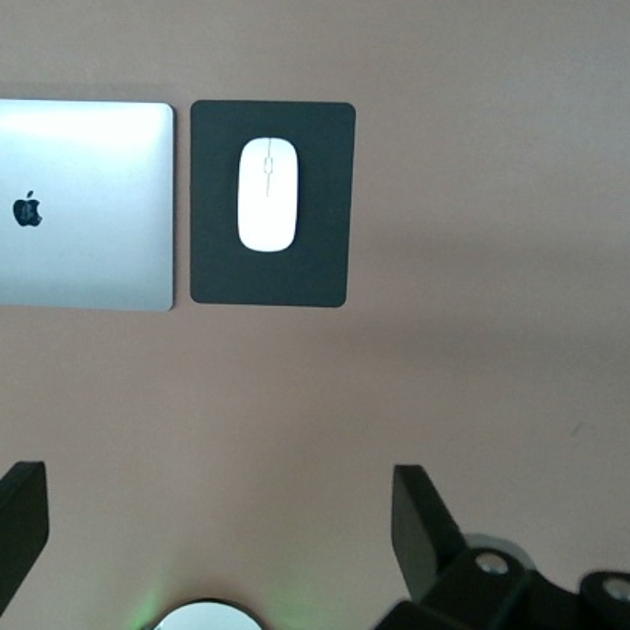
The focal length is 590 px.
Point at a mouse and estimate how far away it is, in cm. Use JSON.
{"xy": [270, 159], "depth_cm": 57.8}
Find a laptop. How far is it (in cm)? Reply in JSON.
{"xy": [24, 202], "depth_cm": 59.9}
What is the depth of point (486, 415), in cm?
64.0
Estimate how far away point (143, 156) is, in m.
0.58
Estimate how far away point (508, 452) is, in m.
0.65
